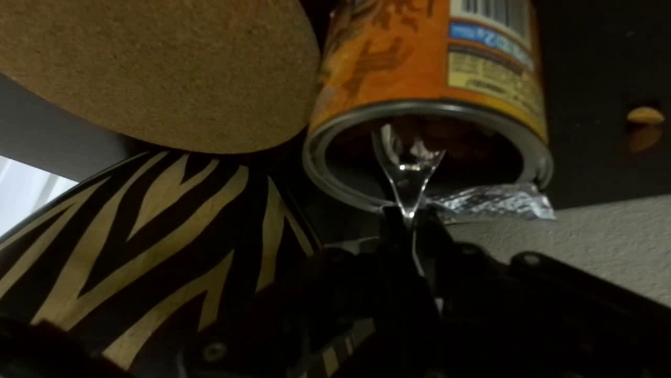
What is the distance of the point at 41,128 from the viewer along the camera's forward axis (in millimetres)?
285

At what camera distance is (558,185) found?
0.255 m

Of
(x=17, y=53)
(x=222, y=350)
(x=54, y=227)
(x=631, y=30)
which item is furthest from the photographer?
(x=54, y=227)

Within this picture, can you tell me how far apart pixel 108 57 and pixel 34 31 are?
0.030 m

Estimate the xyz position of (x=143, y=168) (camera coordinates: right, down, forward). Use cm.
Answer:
(-13.3, -1.5, 26.4)

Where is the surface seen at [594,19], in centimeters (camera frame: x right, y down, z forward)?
(9.3, -6.2, 13.9)

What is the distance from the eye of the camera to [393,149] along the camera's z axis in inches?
5.75

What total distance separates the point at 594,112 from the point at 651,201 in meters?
0.118

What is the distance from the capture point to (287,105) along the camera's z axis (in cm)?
20.3

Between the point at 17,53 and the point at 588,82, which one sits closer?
the point at 588,82

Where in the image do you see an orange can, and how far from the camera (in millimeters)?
(398, 58), 105 millimeters

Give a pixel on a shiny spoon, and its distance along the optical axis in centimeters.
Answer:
(410, 181), 14.9 centimeters

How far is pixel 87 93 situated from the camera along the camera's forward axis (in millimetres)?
219

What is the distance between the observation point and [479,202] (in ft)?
0.479

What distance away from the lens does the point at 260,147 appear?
24.7cm

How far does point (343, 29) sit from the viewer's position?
123 mm

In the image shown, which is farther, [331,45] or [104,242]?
[104,242]

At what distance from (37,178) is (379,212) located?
3.565ft

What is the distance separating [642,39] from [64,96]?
28.7cm
